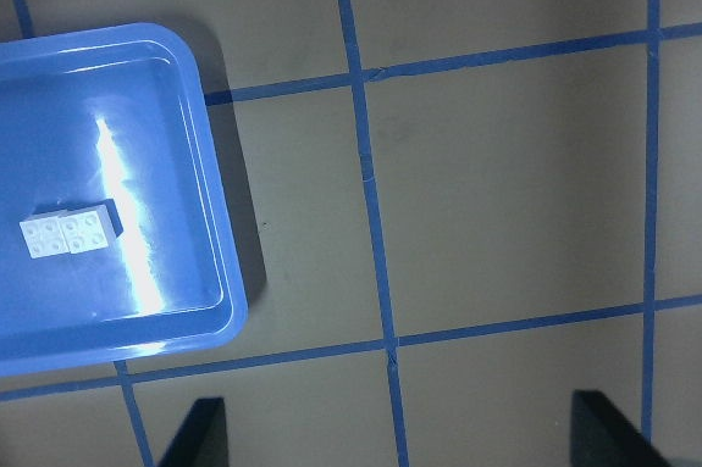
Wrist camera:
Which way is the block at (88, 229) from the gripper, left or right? Left
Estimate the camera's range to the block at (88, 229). 45.4 cm
